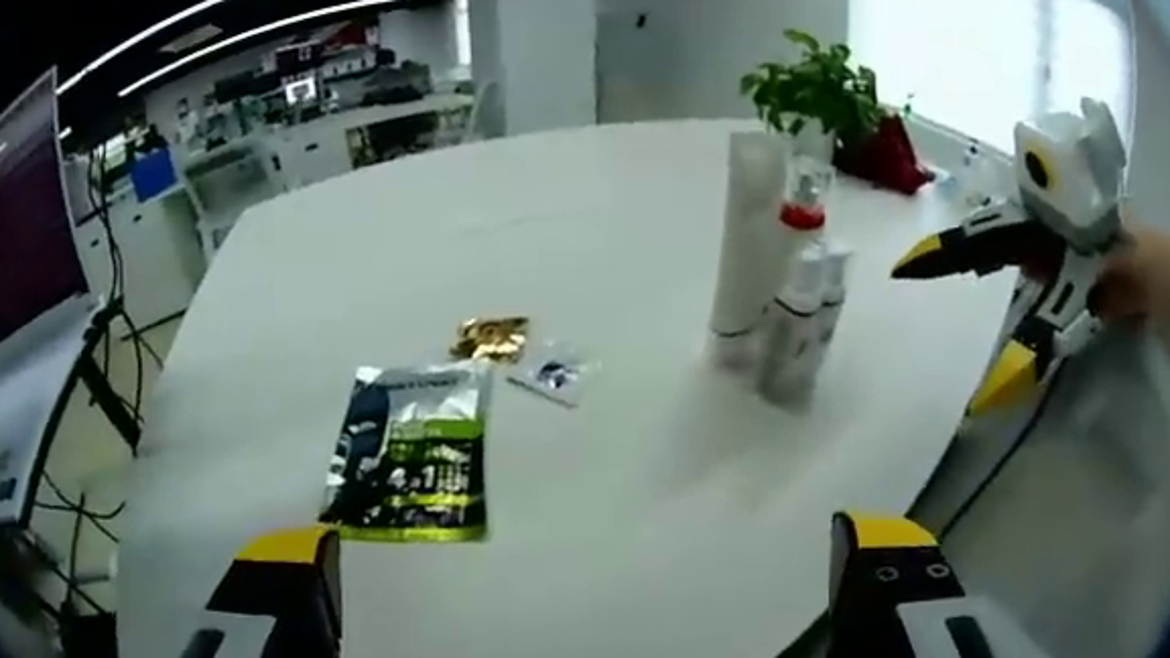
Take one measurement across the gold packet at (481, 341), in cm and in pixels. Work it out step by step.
Physical span ≈ 6.8 cm
Edges: (453, 341), (527, 341)
Apparent span = 527 − 453 = 74 px
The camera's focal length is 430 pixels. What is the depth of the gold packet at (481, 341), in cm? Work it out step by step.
Depth = focal length × physical span ÷ apparent span = 430 × 6.8 ÷ 74 = 39.5 cm
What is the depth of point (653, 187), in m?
0.725
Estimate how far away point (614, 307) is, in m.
0.420
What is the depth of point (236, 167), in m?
1.316
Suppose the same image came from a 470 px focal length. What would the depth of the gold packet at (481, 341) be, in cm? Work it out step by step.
Depth = focal length × physical span ÷ apparent span = 470 × 6.8 ÷ 74 = 43.2 cm
